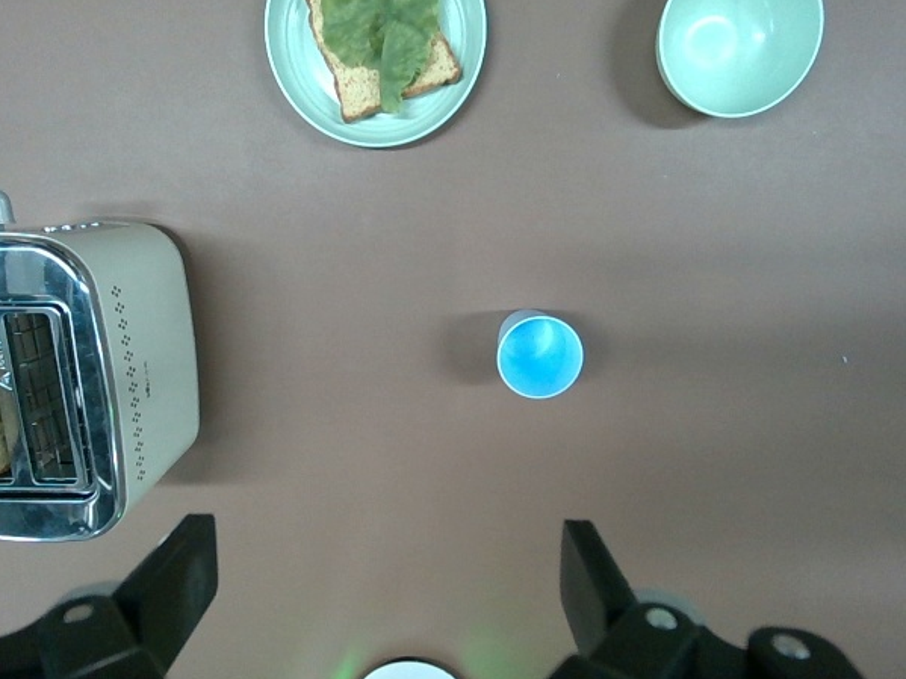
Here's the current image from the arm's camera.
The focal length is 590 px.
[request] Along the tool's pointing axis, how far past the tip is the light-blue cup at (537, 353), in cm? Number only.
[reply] 43.1
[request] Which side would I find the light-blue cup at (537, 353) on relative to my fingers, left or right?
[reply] right
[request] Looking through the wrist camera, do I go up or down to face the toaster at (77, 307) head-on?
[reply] up
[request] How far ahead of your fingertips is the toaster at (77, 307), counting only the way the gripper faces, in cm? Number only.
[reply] 27.1
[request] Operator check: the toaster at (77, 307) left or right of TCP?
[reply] left
